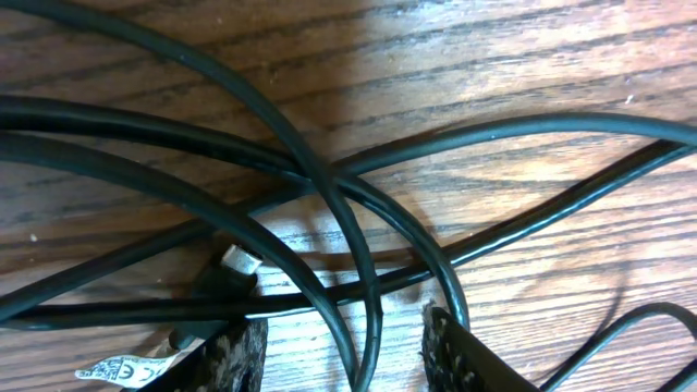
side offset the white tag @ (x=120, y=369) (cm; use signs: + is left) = 6.0
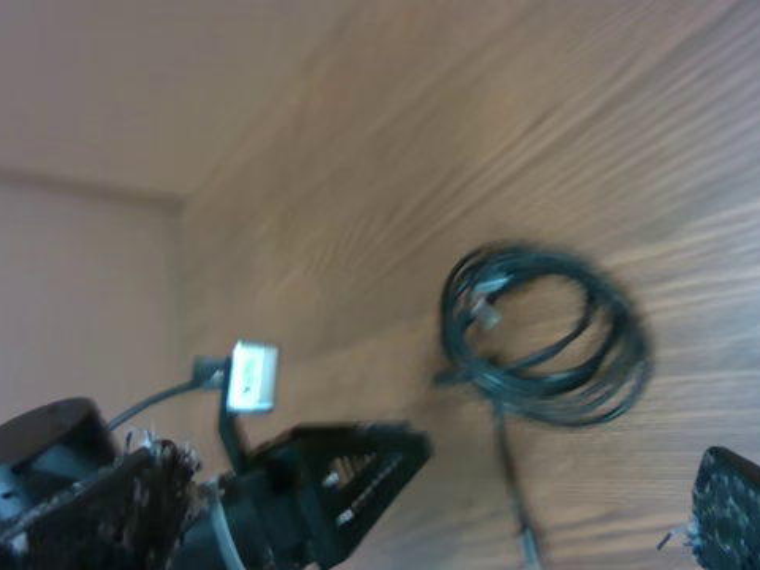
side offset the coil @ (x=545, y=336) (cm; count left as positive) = -6.9
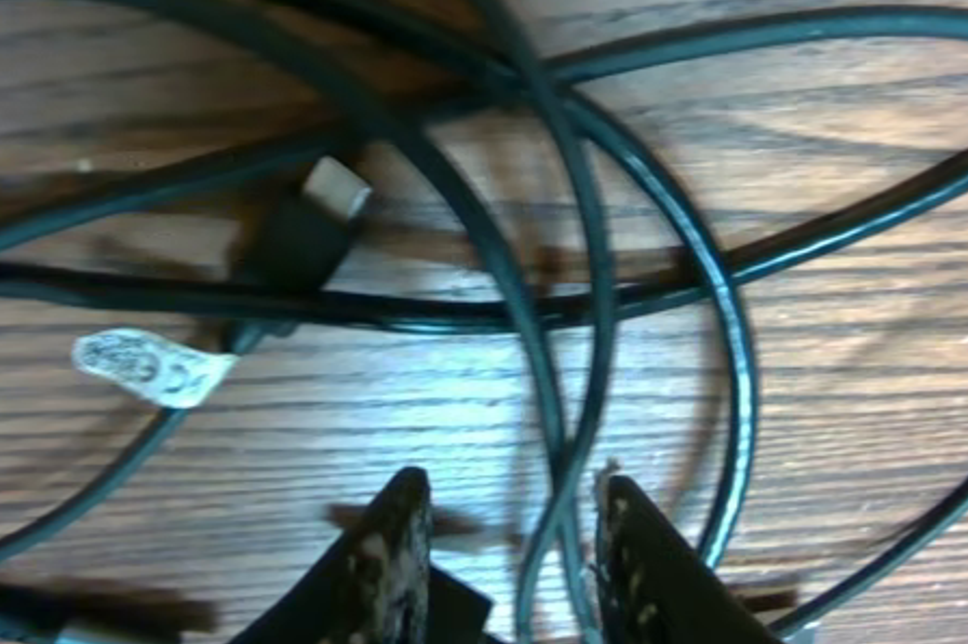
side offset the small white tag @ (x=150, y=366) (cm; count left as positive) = 5.1
